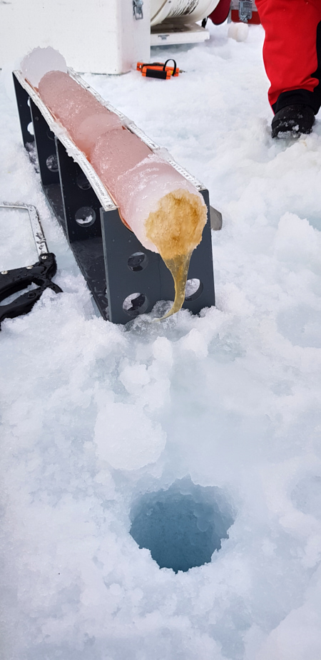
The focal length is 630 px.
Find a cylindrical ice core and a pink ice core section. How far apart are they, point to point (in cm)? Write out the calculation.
Cylindrical ice core: pixel (117, 156), depth ≈ 107.7 cm
Pink ice core section: pixel (113, 152), depth ≈ 109.3 cm
Offset in the image plane ≈ 1.4 cm
Depth offset = 109.3 - 107.7 = 1.6 cm
Straight-line distance = sqrt(offset in the image plane^2 + depth offset^2) = sqrt(1.4^2 + 1.6^2) = 2.1 cm
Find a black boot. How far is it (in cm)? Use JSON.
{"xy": [292, 121], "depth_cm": 172.7}
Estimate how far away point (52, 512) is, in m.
0.86
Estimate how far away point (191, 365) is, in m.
1.06
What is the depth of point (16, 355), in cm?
108.2
